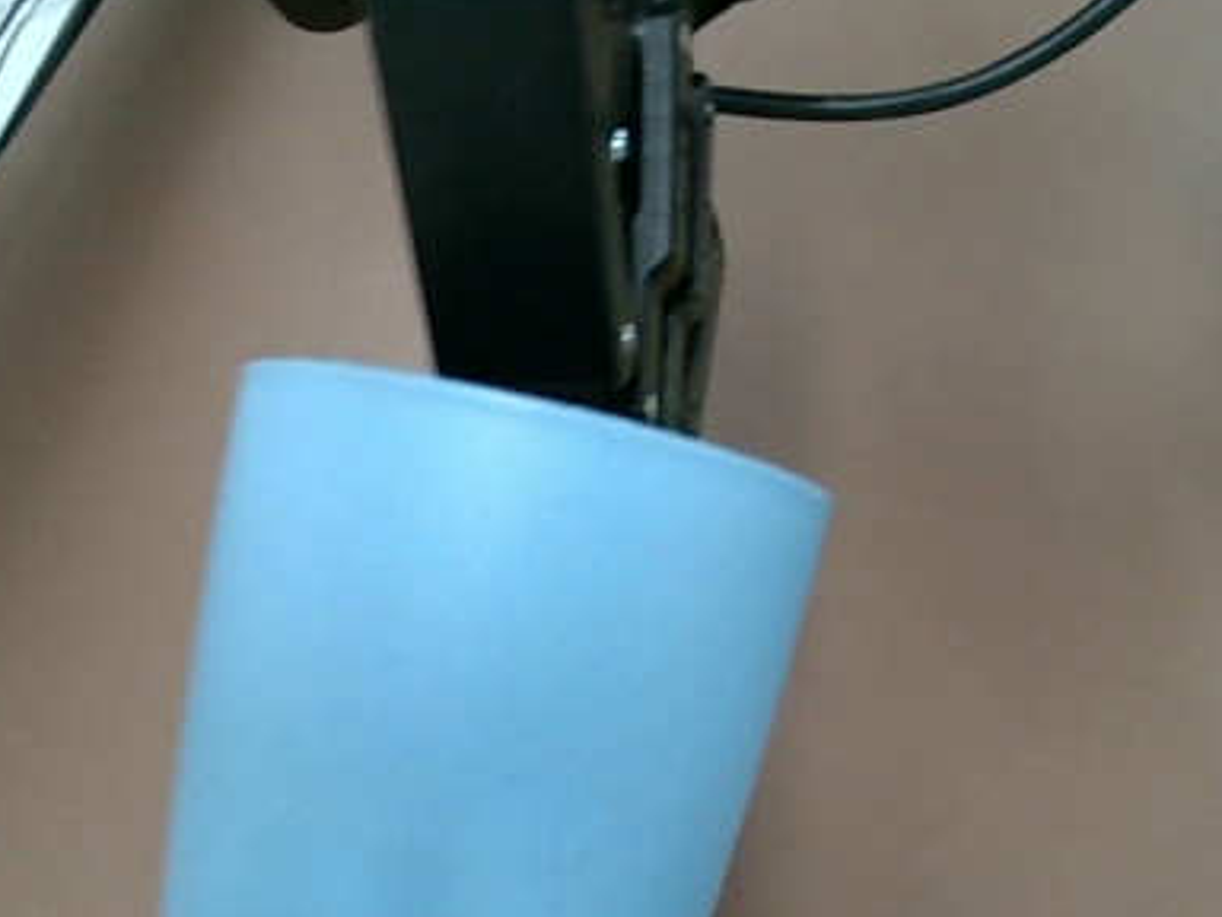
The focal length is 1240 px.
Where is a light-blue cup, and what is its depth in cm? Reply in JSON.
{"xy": [498, 628], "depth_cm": 17.6}
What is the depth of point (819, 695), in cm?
59.4
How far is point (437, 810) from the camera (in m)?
0.181
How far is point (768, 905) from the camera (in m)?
0.536
